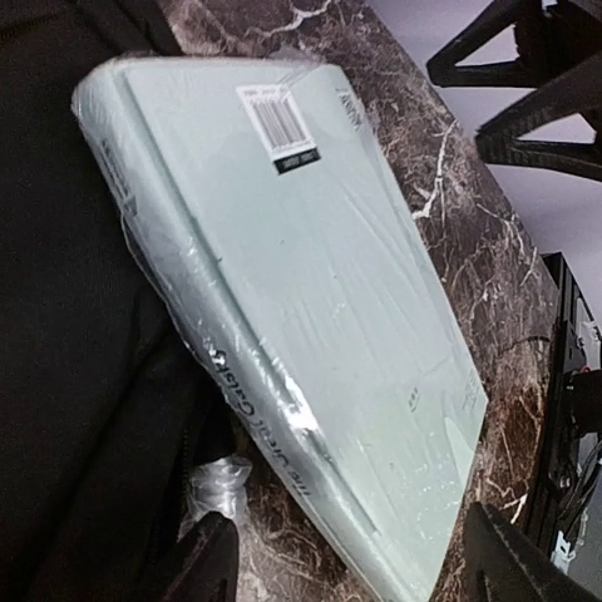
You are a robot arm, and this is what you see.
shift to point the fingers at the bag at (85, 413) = left by 6.1 cm and up by 3.0 cm
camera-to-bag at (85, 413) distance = 8.4 cm
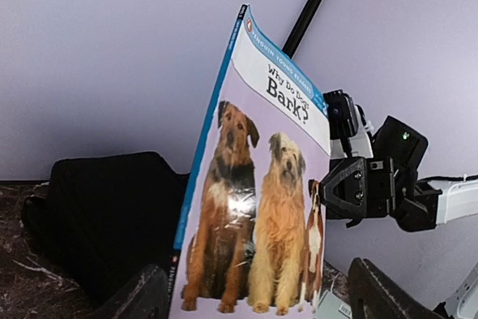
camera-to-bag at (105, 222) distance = 35.2 cm
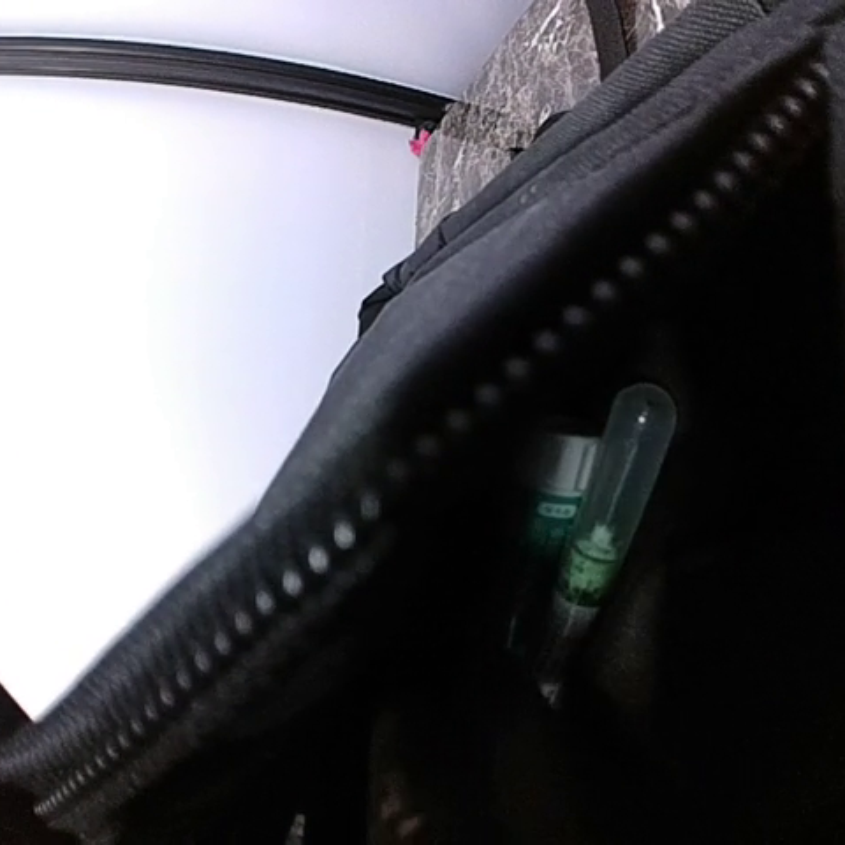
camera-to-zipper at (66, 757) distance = 3.7 cm
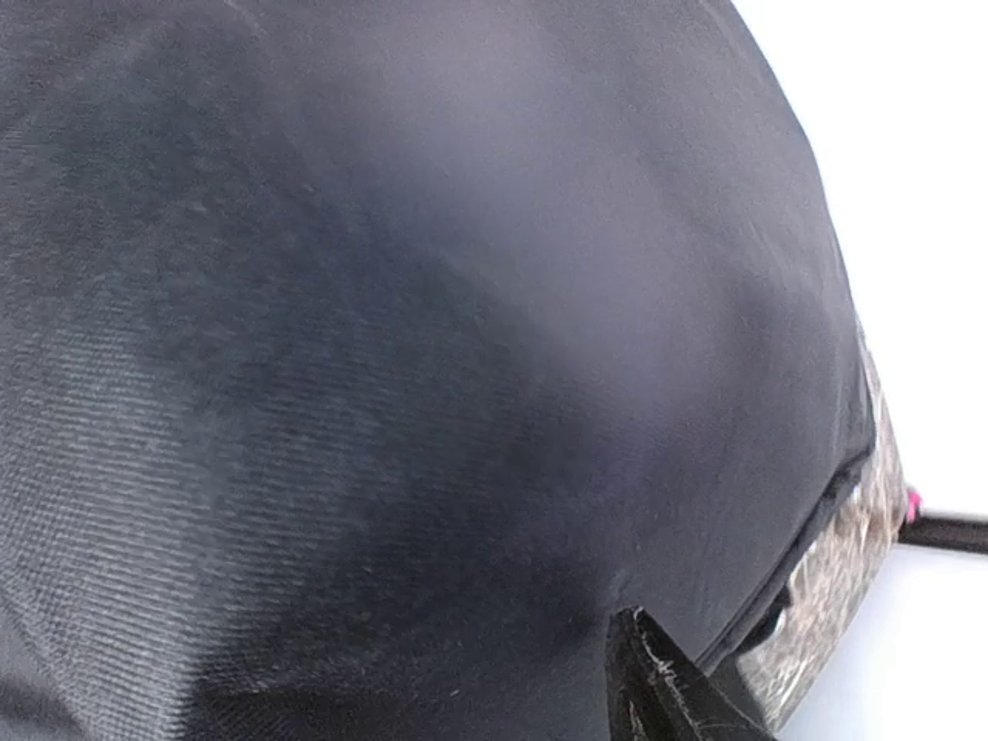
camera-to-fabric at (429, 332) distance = 9.3 cm
